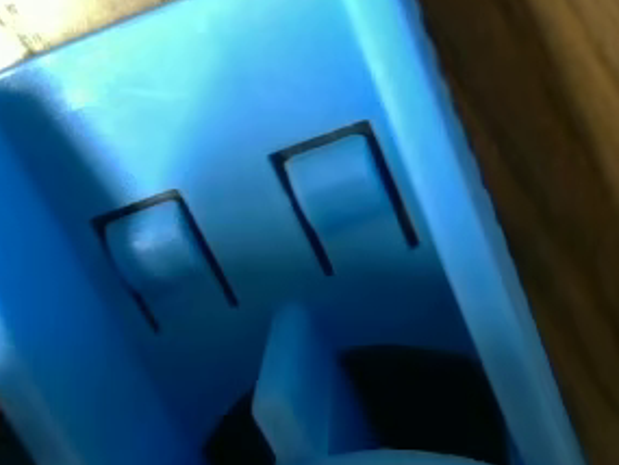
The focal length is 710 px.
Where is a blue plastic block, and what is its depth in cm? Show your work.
Location: (207, 170)
Edges: (4, 409), (497, 225)
Size in the image = √((497 - 4)² + (409 - 225)²) = 526 px
Physical size ≈ 5.1 cm
Distance = focal length × physical size / size in the image = 710 × 5.1 / 526 = 6.9 cm
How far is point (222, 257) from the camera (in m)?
0.080
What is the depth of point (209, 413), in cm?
8.7
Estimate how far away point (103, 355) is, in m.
0.078
